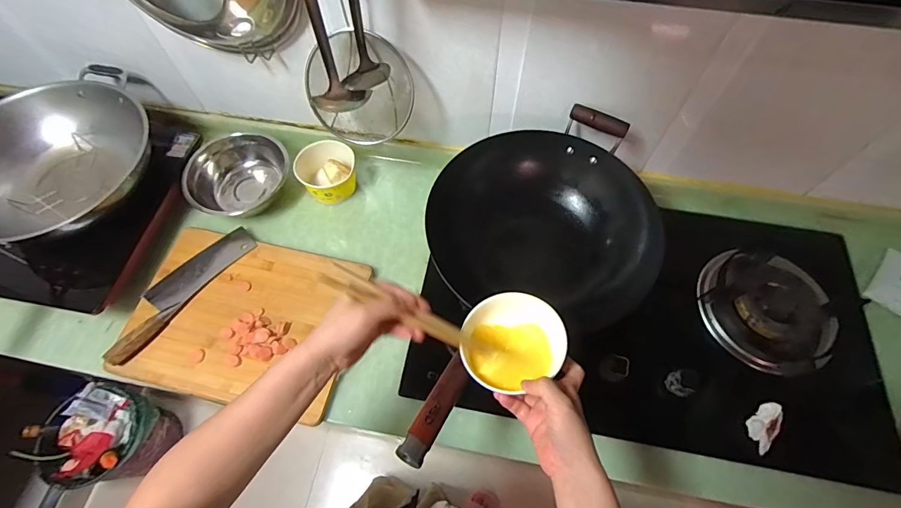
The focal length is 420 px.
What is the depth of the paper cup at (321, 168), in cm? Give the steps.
Edges: (328, 139), (328, 204)
Actual size ≈ 12.9 cm
Apparent size = 204 - 139 = 65 px
Distance from the camera = focal length × actual size / apparent size = 420 × 12.9 / 65 = 83.4 cm
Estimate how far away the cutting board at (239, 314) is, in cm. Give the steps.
Edges: (104, 368), (373, 270)
Actual size ≈ 49.2 cm
Apparent size = √((373 - 104)² + (368 - 270)²) = 286 px
Distance from the camera = focal length × actual size / apparent size = 420 × 49.2 / 286 = 72.3 cm
